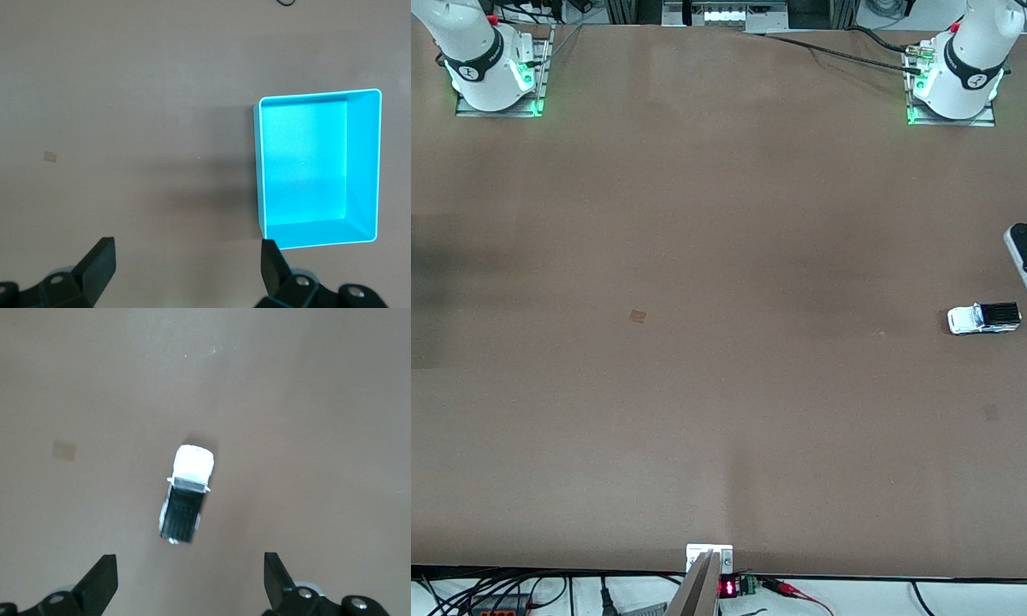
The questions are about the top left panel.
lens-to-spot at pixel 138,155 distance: 0.592 m
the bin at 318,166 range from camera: 0.601 m
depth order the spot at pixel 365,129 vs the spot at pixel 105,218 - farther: the spot at pixel 105,218
